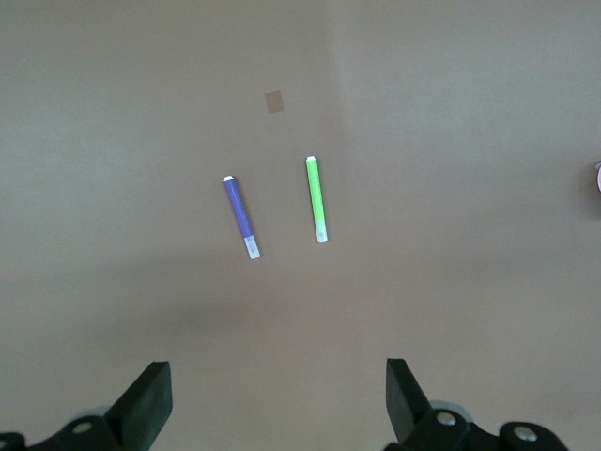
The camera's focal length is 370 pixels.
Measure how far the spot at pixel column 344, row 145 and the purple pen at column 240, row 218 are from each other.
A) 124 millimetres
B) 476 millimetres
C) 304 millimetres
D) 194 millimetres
D) 194 millimetres

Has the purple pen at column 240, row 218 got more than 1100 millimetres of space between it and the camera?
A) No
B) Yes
A) No

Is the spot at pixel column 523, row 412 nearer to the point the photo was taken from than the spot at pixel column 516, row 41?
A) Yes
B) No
B) No

